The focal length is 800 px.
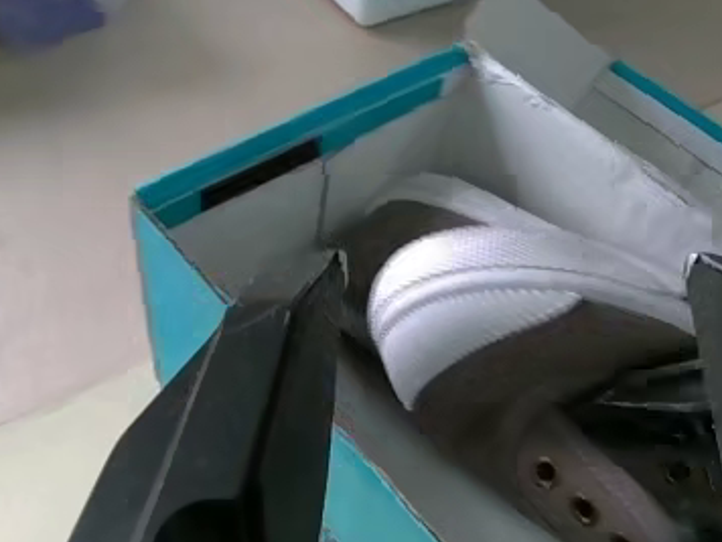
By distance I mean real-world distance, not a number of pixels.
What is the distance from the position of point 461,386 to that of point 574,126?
96 mm

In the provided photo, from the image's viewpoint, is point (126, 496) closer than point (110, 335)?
Yes

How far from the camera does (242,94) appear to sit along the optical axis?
387 mm

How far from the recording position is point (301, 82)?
1.297 ft

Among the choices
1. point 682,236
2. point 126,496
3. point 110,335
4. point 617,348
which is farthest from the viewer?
point 110,335

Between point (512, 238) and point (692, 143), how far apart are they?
0.496 ft

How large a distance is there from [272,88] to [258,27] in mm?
51

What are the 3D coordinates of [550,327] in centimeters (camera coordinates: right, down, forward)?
(4.5, 1.3, 18.6)

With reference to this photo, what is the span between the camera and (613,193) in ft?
0.813

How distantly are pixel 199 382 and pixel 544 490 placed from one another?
0.164 metres

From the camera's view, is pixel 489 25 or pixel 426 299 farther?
pixel 489 25

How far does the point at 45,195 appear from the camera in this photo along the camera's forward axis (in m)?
0.339

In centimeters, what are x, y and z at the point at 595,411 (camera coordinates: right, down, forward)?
(6.2, 3.7, 20.9)

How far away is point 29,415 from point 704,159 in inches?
10.19

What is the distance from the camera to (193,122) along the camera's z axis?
1.222 ft

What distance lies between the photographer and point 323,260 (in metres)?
0.099

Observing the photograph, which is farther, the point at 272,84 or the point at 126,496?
the point at 272,84

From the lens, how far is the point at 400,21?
43.5 centimetres

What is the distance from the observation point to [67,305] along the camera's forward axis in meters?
0.305

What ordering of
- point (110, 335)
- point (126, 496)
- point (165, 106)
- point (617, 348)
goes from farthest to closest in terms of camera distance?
1. point (165, 106)
2. point (110, 335)
3. point (617, 348)
4. point (126, 496)

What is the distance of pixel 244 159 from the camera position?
0.219 metres

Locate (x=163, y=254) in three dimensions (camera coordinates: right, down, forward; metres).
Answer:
(-0.048, -0.004, 0.201)

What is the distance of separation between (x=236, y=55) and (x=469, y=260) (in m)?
0.258
